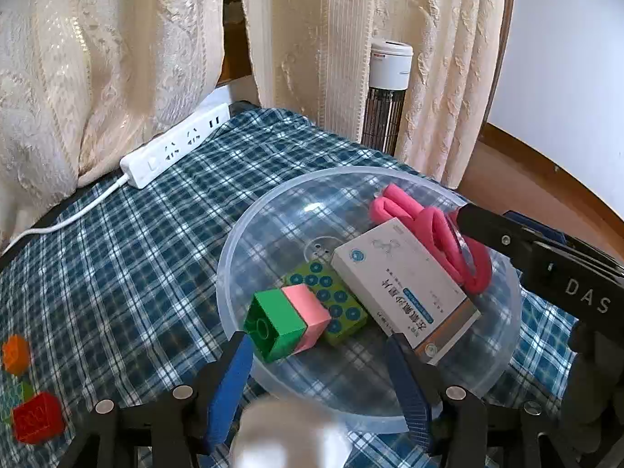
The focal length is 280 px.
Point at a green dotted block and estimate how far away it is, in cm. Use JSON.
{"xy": [322, 280], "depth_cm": 20.0}
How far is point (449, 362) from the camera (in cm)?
17.6
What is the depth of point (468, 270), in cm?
20.1
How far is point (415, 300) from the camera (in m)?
0.17
